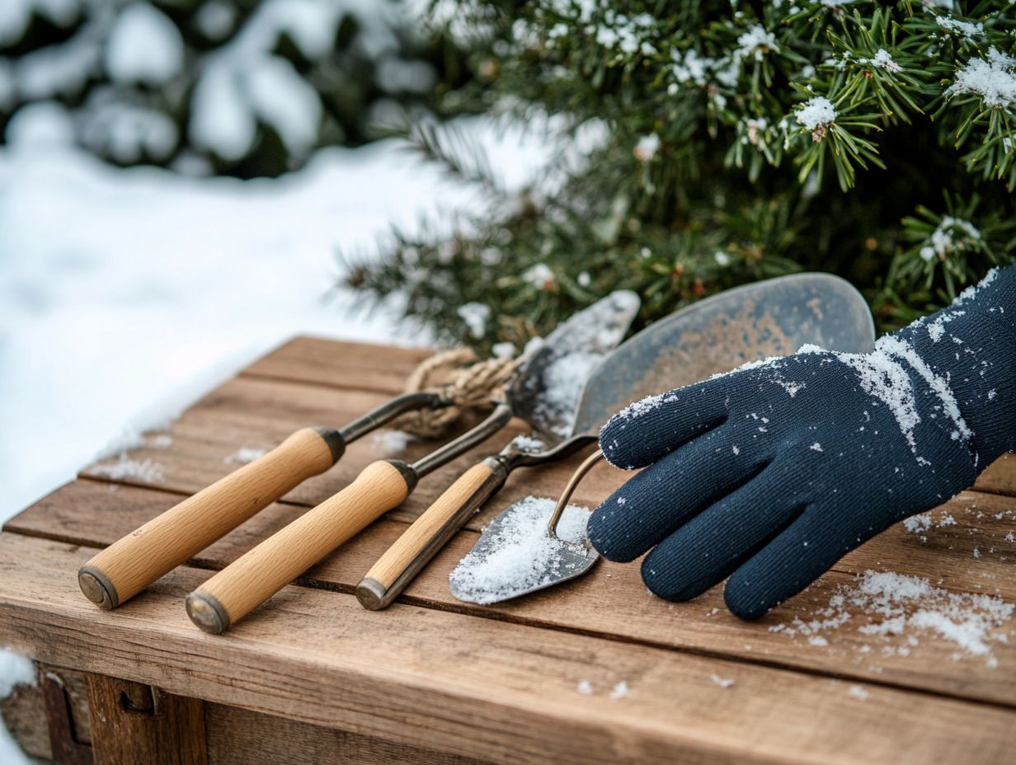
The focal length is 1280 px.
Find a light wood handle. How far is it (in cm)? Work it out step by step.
Location: (205, 517)
Opposite edges: (83, 593), (340, 434)
Size in pixels = √((340 - 83)² + (593 - 434)²) = 302 px
True size ≈ 11.0 cm
Depth = focal length × true size / size in pixels = 1280 × 11.0 / 302 = 46.6 cm
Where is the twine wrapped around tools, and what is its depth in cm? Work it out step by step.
Location: (454, 387)
Opposite edges: (392, 425), (520, 355)
Size in pixels = √((520 - 392)² + (425 - 355)²) = 146 px
True size ≈ 6.7 cm
Depth = focal length × true size / size in pixels = 1280 × 6.7 / 146 = 58.7 cm
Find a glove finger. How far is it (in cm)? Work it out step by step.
Location: (671, 494)
Opposite edges: (592, 545), (761, 449)
Size in pixels = √((761 - 592)² + (545 - 449)²) = 194 px
True size ≈ 6.7 cm
Depth = focal length × true size / size in pixels = 1280 × 6.7 / 194 = 44.2 cm
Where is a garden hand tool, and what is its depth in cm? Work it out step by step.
Location: (633, 379)
Opposite edges: (357, 590), (836, 278)
Size in pixels = √((836 - 357)² + (590 - 278)²) = 572 px
True size ≈ 25.0 cm
Depth = focal length × true size / size in pixels = 1280 × 25.0 / 572 = 55.9 cm
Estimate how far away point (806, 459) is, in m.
0.443
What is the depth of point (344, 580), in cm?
47.0
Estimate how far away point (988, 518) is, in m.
0.494
